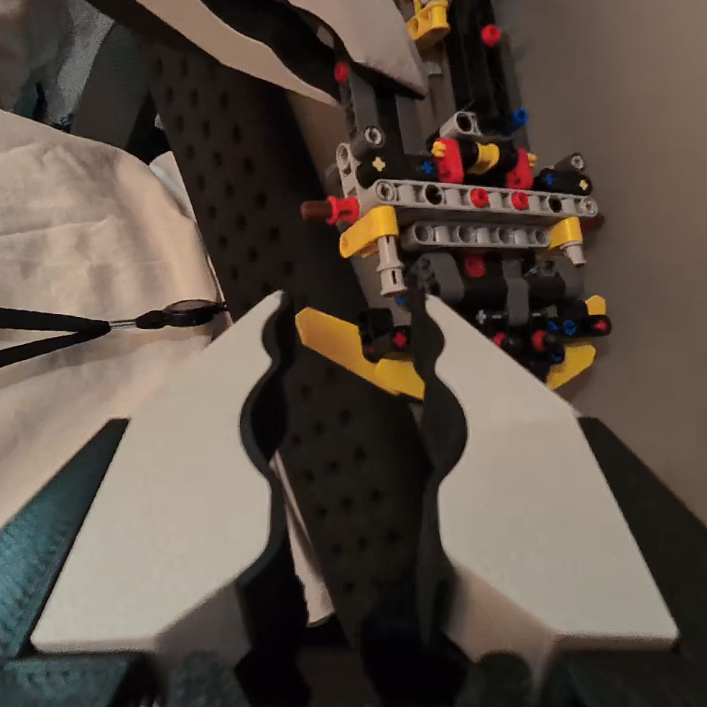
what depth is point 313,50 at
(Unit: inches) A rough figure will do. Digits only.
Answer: 8
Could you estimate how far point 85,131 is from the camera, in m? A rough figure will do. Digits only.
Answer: 0.57
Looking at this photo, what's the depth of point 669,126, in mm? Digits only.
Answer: 195
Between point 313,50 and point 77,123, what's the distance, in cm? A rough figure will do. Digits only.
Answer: 49
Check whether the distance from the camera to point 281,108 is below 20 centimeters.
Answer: Nope.
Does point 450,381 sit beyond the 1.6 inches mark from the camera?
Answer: Yep.
